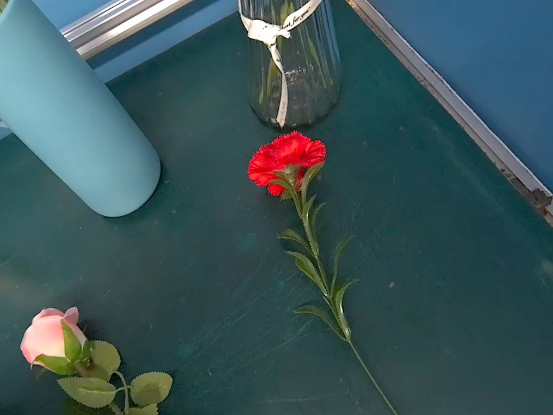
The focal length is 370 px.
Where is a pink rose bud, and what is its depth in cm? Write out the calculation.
Position in the image: (43, 338)
Edges: (46, 309), (56, 357)
Size in the image = sqrt((56 - 46)^2 + (357 - 309)^2) = 49 px
True size: about 4.7 cm
Distance = focal length * true size / size in the image = 370 * 4.7 / 49 = 35.5 cm
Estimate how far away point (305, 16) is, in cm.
30.9
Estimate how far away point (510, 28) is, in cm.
30.5
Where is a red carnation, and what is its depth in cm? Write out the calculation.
Position in the image: (293, 152)
Edges: (261, 186), (307, 137)
Size in the image = sqrt((307 - 261)^2 + (186 - 137)^2) = 67 px
True size: about 6.2 cm
Distance = focal length * true size / size in the image = 370 * 6.2 / 67 = 34.2 cm
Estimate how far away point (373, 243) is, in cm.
34.5
